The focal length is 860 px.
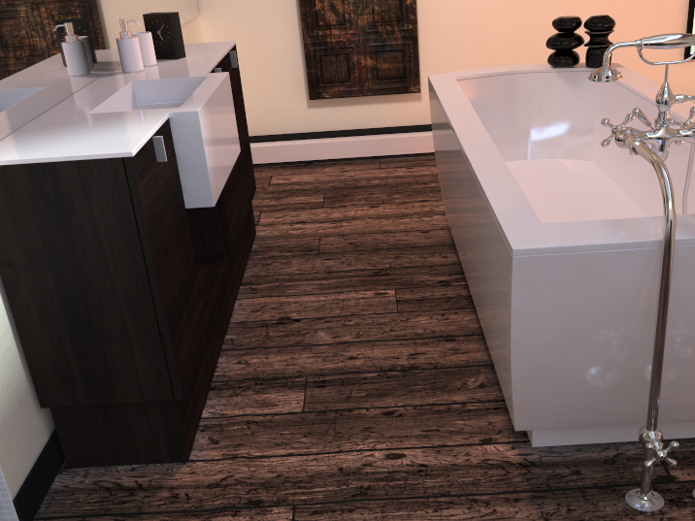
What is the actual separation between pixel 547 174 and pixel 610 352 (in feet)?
5.43

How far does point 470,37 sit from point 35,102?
10.3 ft

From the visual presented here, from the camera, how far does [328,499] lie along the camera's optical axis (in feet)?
6.86

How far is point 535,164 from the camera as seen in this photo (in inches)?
142

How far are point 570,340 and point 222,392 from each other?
3.77ft

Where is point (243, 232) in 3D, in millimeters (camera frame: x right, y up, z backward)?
(-426, 115, -3527)

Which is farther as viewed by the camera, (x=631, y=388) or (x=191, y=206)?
(x=191, y=206)

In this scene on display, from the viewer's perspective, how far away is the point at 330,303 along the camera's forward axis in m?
3.14

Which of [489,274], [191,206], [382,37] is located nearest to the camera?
[489,274]

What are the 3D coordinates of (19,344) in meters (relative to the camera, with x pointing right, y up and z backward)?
(-0.80, -0.21, -2.12)

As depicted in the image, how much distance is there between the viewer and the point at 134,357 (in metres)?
2.11

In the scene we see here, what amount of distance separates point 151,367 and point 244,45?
3.20 m

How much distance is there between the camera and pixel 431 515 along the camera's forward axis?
2005 mm

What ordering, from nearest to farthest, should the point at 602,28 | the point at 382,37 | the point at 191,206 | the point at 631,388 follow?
1. the point at 631,388
2. the point at 191,206
3. the point at 602,28
4. the point at 382,37

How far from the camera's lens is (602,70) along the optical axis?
1842 mm

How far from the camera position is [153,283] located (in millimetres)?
2021

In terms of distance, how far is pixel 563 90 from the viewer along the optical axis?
3.62 metres

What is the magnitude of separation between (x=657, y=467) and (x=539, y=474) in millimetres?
293

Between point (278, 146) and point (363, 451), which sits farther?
point (278, 146)

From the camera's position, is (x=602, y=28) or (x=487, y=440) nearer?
(x=487, y=440)

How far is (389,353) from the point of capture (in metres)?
2.75

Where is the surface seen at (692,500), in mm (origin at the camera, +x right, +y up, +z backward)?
(805, -559, -1982)

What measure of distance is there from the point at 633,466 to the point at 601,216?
1.07 meters
